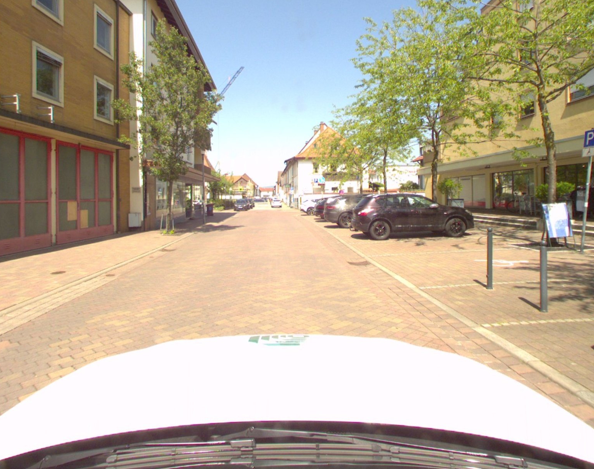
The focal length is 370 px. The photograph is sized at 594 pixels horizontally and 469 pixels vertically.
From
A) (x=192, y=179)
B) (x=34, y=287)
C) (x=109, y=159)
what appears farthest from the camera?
(x=192, y=179)

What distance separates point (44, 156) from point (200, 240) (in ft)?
19.1

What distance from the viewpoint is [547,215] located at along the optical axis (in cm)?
1034

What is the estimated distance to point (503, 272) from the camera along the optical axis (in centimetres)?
750

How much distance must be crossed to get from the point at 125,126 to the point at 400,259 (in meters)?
13.4

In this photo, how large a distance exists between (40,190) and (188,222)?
41.8 ft

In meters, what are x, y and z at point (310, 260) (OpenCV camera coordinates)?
(0.30, 0.60, 9.40)

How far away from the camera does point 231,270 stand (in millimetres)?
7892

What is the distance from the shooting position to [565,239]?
11604mm

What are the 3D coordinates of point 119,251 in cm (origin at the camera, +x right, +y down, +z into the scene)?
(-534, 49, 1101)

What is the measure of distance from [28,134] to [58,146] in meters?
1.39

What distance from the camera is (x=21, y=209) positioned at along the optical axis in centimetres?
1030

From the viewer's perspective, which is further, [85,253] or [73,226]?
[73,226]

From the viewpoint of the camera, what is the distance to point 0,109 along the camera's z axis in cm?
871

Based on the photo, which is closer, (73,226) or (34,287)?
(34,287)

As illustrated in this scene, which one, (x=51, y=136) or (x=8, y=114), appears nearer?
(x=8, y=114)

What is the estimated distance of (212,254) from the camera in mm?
10393

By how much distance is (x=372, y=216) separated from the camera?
13.3 m

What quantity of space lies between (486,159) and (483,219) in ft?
12.6

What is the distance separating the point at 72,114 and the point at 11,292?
8.69 m

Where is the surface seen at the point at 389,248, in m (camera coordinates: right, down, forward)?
(2.67, 0.36, 11.28)

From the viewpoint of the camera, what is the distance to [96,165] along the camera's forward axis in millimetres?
13972

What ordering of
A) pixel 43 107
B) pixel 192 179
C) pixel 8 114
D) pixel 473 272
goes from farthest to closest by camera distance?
1. pixel 192 179
2. pixel 43 107
3. pixel 8 114
4. pixel 473 272
